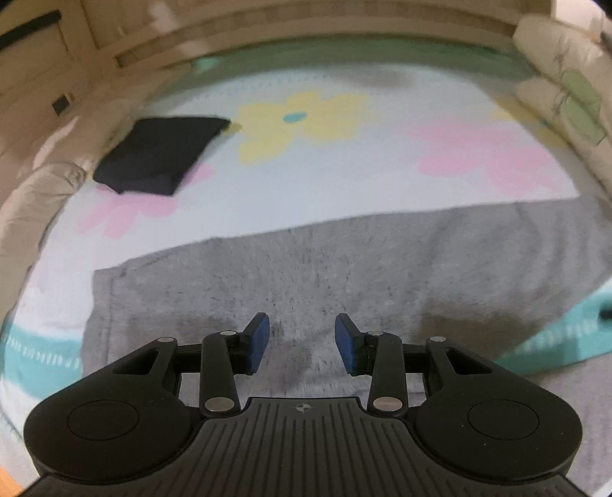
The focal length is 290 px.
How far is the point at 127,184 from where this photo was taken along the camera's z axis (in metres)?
0.419

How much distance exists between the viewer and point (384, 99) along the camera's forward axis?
1.733ft

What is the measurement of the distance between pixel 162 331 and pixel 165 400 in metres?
0.233

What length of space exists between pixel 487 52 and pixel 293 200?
1.213 m

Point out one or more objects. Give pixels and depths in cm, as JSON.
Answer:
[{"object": "folded black garment", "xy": [161, 152], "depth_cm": 44.4}, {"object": "flowered bed sheet", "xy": [344, 161], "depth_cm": 40.9}]

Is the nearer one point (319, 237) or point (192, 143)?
point (319, 237)

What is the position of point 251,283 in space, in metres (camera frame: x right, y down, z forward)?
(-0.059, 0.024, 0.290)

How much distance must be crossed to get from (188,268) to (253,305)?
9.4cm

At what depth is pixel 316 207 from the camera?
1.175 ft

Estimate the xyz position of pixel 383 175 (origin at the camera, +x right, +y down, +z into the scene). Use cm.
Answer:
(10.8, -12.1, 38.2)

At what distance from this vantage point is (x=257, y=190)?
390mm

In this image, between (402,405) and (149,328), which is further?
(149,328)

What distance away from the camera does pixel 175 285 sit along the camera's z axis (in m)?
0.289

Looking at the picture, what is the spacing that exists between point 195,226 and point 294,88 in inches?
18.00

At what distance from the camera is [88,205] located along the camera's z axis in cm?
43.6

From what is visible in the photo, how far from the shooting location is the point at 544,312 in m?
0.223

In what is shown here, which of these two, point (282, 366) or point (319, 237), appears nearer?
point (282, 366)

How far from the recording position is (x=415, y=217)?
32.5 cm
